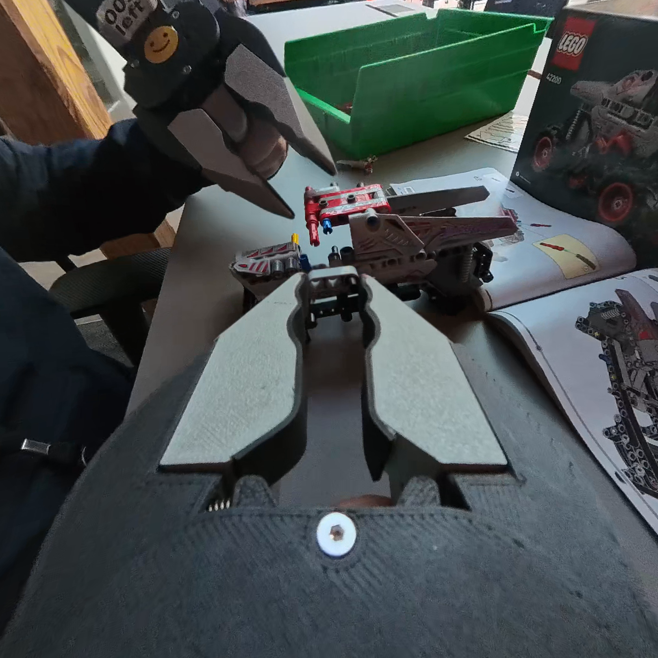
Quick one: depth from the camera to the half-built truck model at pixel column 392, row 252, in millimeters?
180

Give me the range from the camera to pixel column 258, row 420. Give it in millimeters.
74

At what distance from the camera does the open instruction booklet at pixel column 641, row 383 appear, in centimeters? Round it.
19

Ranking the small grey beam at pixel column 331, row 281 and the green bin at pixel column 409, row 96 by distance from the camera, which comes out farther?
green bin

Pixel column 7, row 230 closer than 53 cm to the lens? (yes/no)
yes

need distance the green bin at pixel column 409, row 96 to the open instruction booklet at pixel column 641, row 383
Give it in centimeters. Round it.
36

